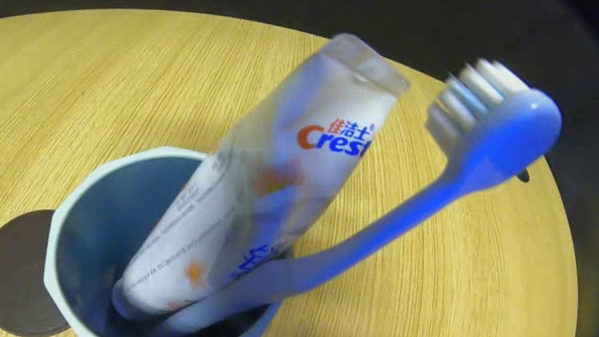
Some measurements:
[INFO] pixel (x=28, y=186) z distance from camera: 174 millimetres
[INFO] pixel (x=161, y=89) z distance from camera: 280 millimetres
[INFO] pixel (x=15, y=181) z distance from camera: 173 millimetres
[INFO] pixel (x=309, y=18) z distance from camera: 417 millimetres
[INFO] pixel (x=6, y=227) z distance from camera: 149 millimetres
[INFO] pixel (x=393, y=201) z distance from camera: 280 millimetres
